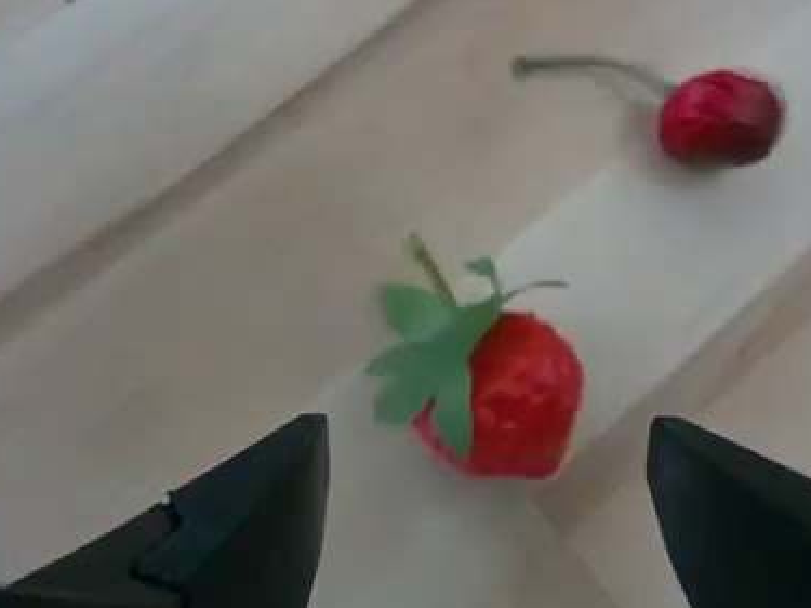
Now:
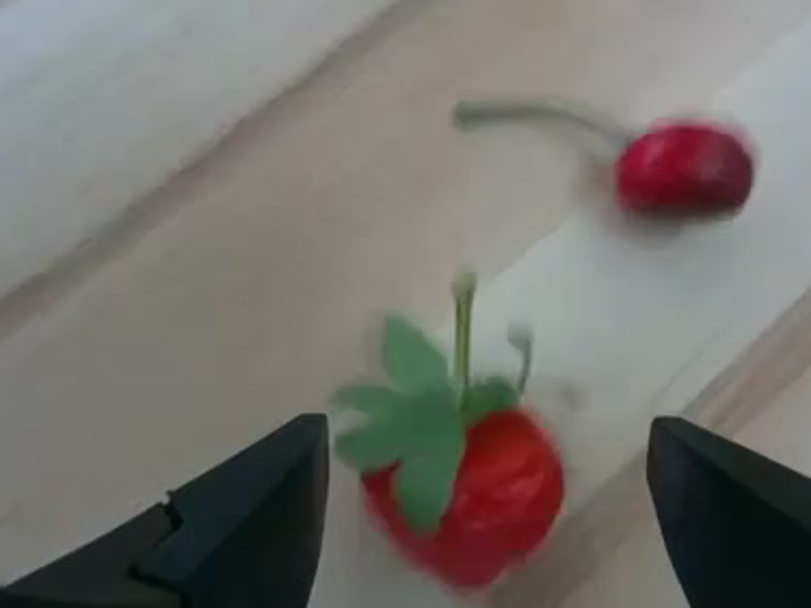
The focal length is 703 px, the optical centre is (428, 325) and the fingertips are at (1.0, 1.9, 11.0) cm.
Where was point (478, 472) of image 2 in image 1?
[494, 381]
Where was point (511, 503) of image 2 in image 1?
[531, 397]
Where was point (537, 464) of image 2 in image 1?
[548, 356]
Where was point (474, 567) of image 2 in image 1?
[511, 465]
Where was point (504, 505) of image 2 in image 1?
[526, 401]
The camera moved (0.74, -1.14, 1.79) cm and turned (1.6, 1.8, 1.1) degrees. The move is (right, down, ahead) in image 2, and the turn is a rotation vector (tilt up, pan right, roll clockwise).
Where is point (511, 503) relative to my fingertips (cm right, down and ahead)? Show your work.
In image 1: (531, 397)
Lens distortion: small
Corrected for the turn = (531, 397) rotated by (-1.6, -1.8, -1.1) degrees = (510, 415)
Shift in y = 415 - 503 = -88 px
Pixels from centre = 415 - 325 = 90 px
Depth = (focal length * move down - pixels from centre * move ahead) / shift = (703 * (-1.14) - 90 * 1.79) / (-88) = (-801.42 - 161.1) / (-88) = -962.52 / (-88) = 10.9 cm
Right of the camera = (x - centre x) * depth / focal length = (511 - 428) * 10.9 / 703 = 1.3 cm
Down from the camera = (y - centre y) * depth / focal length = (503 - 325) * 10.9 / 703 = 2.8 cm
From the fingertips = (right, down, depth) - fingertips = (1.3, 2.8, 10.9) - (1.0, 1.9, 11.0) = (0.3, 0.9, -0.1) cm
Would the fingertips close on that exact spot? yes
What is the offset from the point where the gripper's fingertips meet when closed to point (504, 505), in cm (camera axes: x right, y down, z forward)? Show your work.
In image 1: (526, 401)
Lens distortion: small
Corrected for the turn = (526, 401) rotated by (-1.6, -1.8, -1.1) degrees = (505, 419)
Shift in y = 419 - 505 = -86 px
Pixels from centre = 419 - 325 = 94 px
Depth = (focal length * move down - pixels from centre * move ahead) / shift = (703 * (-1.14) - 94 * 1.79) / (-86) = (-801.42 - 168.26) / (-86) = -969.68 / (-86) = 11.3 cm
Right of the camera = (x - centre x) * depth / focal length = (504 - 428) * 11.3 / 703 = 1.2 cm
Down from the camera = (y - centre y) * depth / focal length = (505 - 325) * 11.3 / 703 = 2.9 cm
From the fingertips = (right, down, depth) - fingertips = (1.2, 2.9, 11.3) - (1.0, 1.9, 11.0) = (0.2, 1.0, 0.3) cm
Would the fingertips close on that exact spot? maybe
